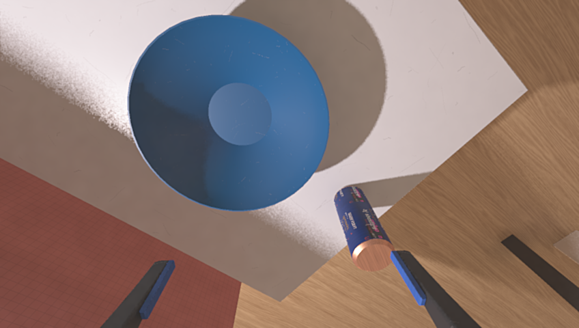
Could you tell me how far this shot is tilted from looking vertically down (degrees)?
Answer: 25
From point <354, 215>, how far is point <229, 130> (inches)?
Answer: 9
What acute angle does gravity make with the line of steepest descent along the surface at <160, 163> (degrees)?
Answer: 37
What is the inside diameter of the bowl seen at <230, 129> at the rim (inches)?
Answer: 9
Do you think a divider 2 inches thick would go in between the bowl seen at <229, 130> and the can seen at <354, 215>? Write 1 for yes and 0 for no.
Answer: 1
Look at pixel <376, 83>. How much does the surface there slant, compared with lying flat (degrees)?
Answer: 0
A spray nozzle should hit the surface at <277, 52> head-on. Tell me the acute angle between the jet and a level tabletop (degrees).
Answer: 43
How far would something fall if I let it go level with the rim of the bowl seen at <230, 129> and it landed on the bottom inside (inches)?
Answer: 3
